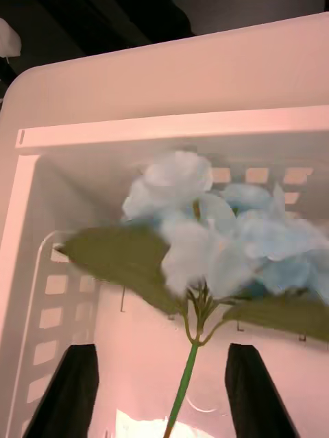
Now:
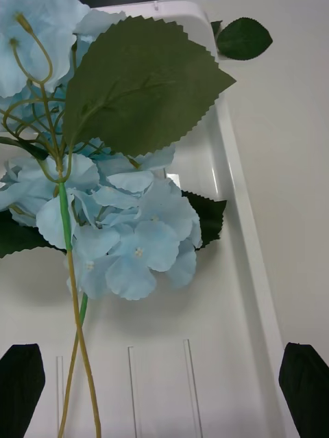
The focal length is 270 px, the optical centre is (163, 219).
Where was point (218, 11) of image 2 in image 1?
out of view
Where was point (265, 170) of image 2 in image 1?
out of view
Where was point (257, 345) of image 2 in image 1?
out of view
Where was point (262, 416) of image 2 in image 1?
out of view
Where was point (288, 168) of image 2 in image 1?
out of view
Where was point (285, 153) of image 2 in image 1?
out of view
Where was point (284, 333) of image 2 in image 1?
out of view
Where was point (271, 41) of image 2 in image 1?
out of view
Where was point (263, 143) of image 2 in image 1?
out of view
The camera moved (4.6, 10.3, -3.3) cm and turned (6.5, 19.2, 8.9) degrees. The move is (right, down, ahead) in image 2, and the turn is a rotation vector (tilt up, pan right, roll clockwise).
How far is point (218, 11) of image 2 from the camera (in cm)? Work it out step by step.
Same point in image 1: out of view, so can't triangulate
Estimated depth ≈ 34.7 cm
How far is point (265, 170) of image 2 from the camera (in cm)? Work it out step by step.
Same point in image 1: out of view, so can't triangulate
Estimated depth ≈ 28.2 cm
